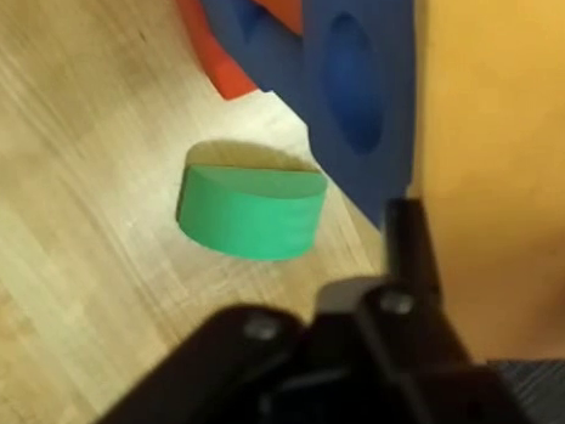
| the spot at (561, 270) depth (millimetres) | 169 |
| the spot at (405, 47) z-depth (millimetres) | 202 |
| the spot at (396, 113) depth value (millimetres) | 215 |
| point-to-point distance the spot at (405, 47)–the spot at (202, 150) (millimetres) | 299 |
| Euclidean the spot at (394, 260)–the spot at (561, 270) (millimetres) | 45 |
| point-to-point distance the spot at (396, 113)–the spot at (538, 266) (millimetres) | 62 |
